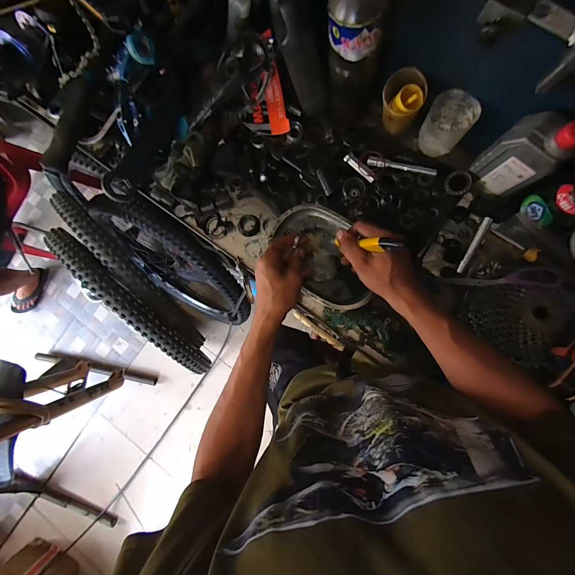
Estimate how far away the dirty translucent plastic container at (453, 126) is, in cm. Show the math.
Edges: (470, 94), (420, 151)
Physical size ~ 13.0 cm
Size in the image = sqrt((470 - 420)**2 + (151 - 94)**2) = 76 px
Focal length ~ 290 px
Distance from the camera = focal length * physical size / size in the image = 290 * 13.0 / 76 = 49.6 cm
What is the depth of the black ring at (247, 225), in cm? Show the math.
Edges: (237, 225), (260, 225)
Physical size ~ 4.7 cm
Size in the image = 260 - 237 = 23 px
Distance from the camera = focal length * physical size / size in the image = 290 * 4.7 / 23 = 59.3 cm
